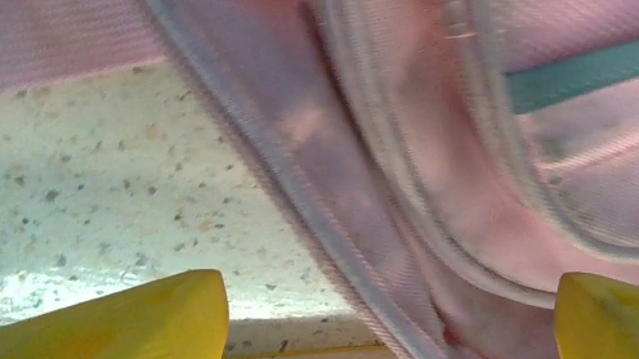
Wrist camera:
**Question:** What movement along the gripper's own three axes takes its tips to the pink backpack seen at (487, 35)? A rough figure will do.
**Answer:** Right: 20 mm / up: 40 mm / forward: 33 mm

